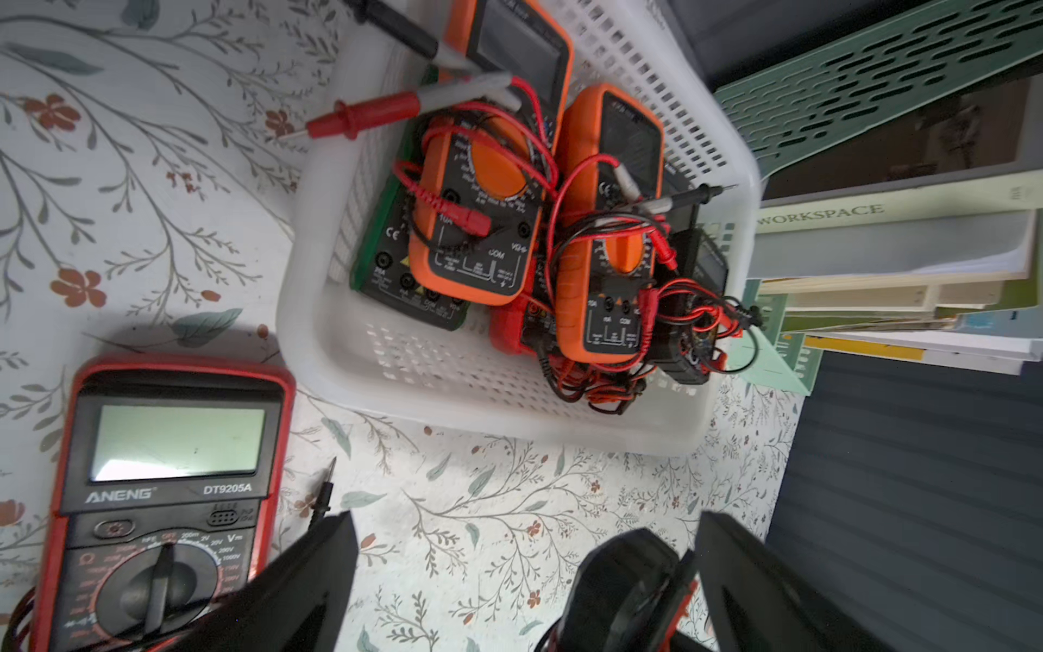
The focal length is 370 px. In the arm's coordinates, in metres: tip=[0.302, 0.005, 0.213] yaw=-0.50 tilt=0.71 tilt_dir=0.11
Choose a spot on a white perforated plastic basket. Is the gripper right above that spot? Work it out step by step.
White perforated plastic basket: pixel (375, 361)
Spot straight below the gripper: (405, 424)
Offset right in the picture ≈ -0.006 m
Offset up in the picture ≈ 0.026 m
Picture right, in the arm's axes = (cos(yaw), sin(yaw)) = (cos(-0.50), sin(-0.50)) = (0.878, -0.479)
Picture up, in the arm's axes = (-sin(yaw), cos(yaw)) = (0.479, 0.878)
Move = offset right * picture right + offset up * picture up = -0.006 * (0.878, -0.479) + 0.026 * (0.479, 0.878) = (0.007, 0.026) m
New position = tip + move = (0.302, 0.005) + (0.007, 0.026) = (0.309, 0.031) m
Distance to move = sqrt(0.007^2 + 0.026^2) = 0.027 m
Lined up (within 0.02 m)? 0.027 >= 0.02, so no
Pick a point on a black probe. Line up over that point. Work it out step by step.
Black probe: pixel (320, 501)
Spot straight below the gripper: (405, 424)
Offset right in the picture ≈ -0.027 m
Offset up in the picture ≈ -0.069 m
Picture right, in the arm's axes = (cos(yaw), sin(yaw)) = (cos(-0.50), sin(-0.50)) = (0.878, -0.479)
Picture up, in the arm's axes = (-sin(yaw), cos(yaw)) = (0.479, 0.878)
Move = offset right * picture right + offset up * picture up = -0.027 * (0.878, -0.479) + (-0.069) * (0.479, 0.878) = (-0.057, -0.048) m
New position = tip + move = (0.302, 0.005) + (-0.057, -0.048) = (0.245, -0.043) m
Distance to move = sqrt((-0.057)^2 + (-0.048)^2) = 0.075 m
Already lined up (within 0.02 m)? 0.075 >= 0.02, so no
